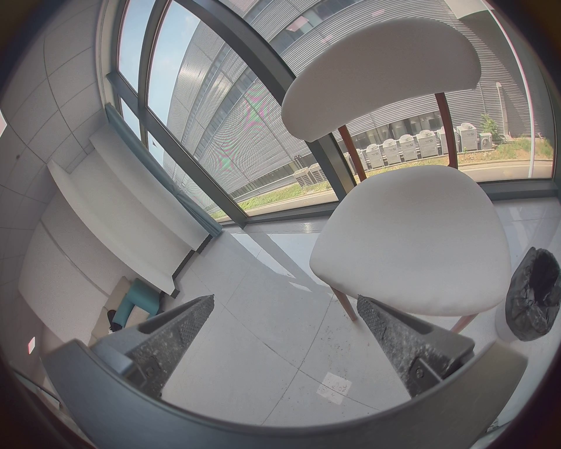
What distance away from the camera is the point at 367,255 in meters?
0.26

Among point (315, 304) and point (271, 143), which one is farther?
point (271, 143)

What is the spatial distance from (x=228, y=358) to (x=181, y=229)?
2151 millimetres

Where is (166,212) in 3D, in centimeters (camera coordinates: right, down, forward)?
(-181.9, -19.4, 206.6)

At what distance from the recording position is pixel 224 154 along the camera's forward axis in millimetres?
1286

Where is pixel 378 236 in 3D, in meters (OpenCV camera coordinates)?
(0.193, 0.023, 0.267)

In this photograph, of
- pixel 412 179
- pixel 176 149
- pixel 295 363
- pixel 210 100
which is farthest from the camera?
pixel 176 149

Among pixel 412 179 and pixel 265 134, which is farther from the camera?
pixel 265 134

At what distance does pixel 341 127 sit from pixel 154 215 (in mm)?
2668

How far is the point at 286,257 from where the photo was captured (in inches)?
42.75

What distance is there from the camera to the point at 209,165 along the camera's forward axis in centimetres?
153.0

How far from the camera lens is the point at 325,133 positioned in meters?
0.38

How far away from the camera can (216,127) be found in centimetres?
106.4

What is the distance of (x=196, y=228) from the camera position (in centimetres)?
239.5

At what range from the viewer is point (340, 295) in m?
0.40

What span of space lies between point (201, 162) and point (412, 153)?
74.61 inches

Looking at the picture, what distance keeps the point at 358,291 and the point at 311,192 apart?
0.99 metres

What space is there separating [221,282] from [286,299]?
0.83 metres

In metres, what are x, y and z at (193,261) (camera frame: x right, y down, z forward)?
(-1.513, 0.641, 2.381)

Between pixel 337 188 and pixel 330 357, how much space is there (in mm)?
802

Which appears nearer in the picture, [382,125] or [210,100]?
[382,125]

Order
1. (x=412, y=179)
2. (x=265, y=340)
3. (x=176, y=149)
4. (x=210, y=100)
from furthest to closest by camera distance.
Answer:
(x=176, y=149)
(x=210, y=100)
(x=265, y=340)
(x=412, y=179)

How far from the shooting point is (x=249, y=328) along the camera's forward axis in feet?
2.66
